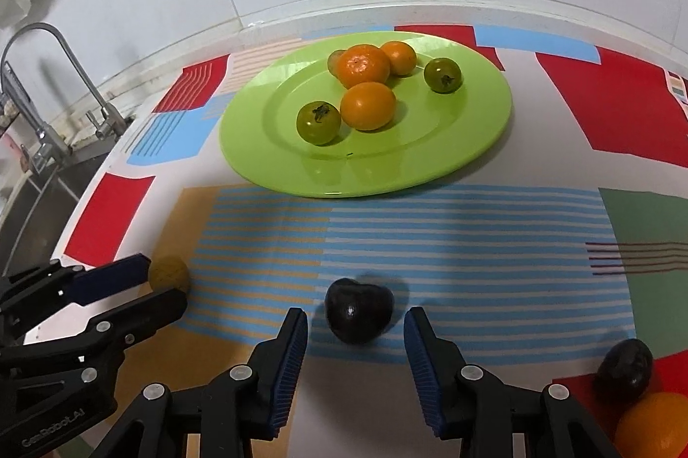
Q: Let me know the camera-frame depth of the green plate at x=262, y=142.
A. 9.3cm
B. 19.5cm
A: B. 19.5cm
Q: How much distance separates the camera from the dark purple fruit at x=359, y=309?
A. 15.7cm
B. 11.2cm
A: B. 11.2cm
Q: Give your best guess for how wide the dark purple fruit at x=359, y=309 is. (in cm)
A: 2.7cm
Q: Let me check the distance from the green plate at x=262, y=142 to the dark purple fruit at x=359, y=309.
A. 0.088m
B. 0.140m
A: B. 0.140m
